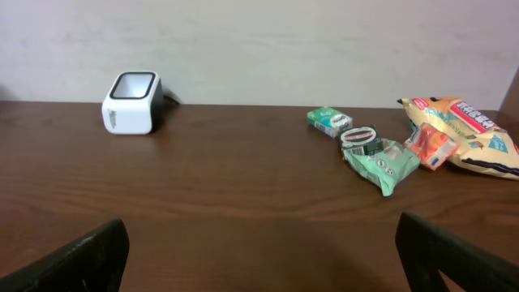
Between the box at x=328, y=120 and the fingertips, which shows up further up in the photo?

the box at x=328, y=120

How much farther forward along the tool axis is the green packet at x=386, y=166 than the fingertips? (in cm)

~25.5 cm

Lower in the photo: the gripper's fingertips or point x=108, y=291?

point x=108, y=291

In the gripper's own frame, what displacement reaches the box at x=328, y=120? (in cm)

13.5 cm to the right, 9.7 cm down, 41.1 cm forward

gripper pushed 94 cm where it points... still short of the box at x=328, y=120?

no

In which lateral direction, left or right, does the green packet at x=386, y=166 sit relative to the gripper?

right

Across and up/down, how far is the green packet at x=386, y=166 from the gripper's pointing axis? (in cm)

18.2 cm to the right, 11.1 cm down

